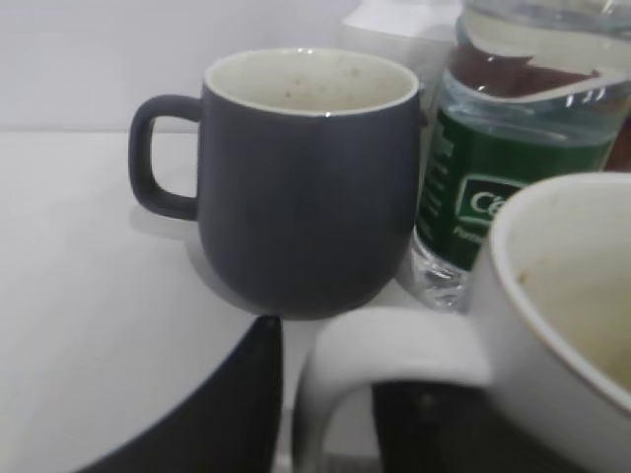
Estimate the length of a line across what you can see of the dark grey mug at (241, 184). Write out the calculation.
Actual size ≈ 12.1 cm
Edges: (130, 184), (417, 184)
Size in the image = 417 − 130 = 287 px
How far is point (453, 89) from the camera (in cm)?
16.0
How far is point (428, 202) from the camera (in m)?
0.183
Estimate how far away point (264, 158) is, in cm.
15.2
